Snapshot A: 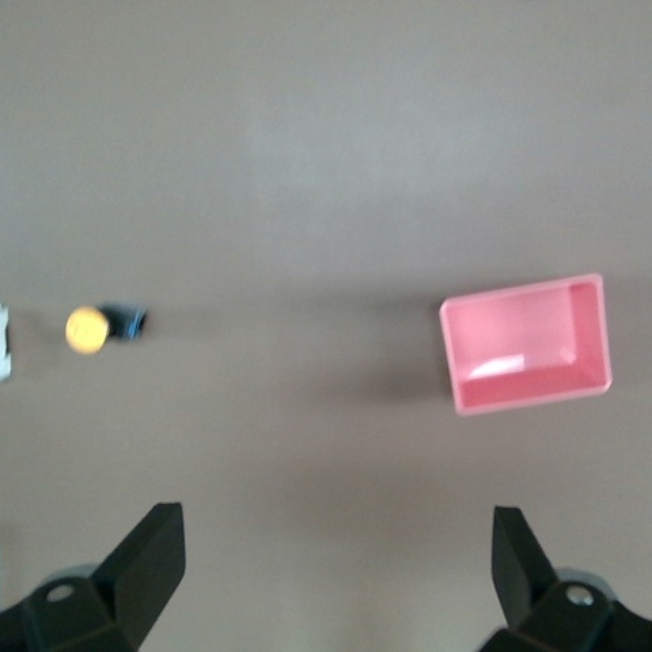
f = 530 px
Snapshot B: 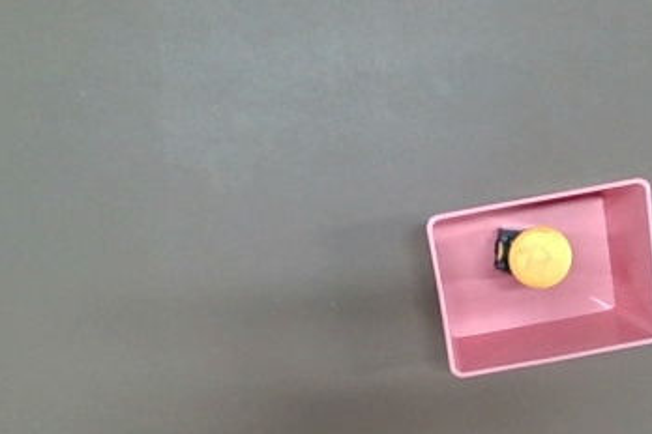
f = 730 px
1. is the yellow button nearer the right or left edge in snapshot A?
left
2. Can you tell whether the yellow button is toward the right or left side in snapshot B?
right
